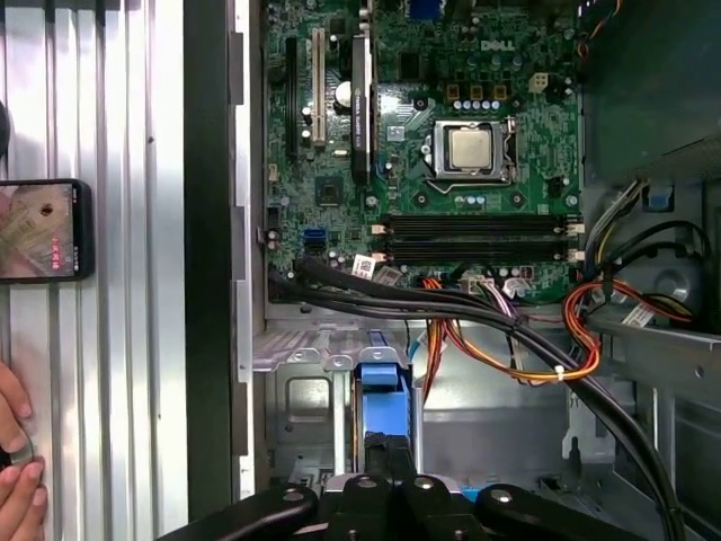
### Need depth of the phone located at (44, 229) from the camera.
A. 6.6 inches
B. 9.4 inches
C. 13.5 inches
C

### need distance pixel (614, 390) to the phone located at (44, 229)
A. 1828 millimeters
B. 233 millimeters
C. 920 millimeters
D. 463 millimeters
D

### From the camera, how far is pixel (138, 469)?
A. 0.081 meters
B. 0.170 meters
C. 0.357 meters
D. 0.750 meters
C

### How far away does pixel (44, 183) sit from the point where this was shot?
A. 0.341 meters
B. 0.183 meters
A

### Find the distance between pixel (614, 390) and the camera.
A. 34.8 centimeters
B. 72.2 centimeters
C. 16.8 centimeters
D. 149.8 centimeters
A

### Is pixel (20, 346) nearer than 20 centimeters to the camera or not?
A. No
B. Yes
A

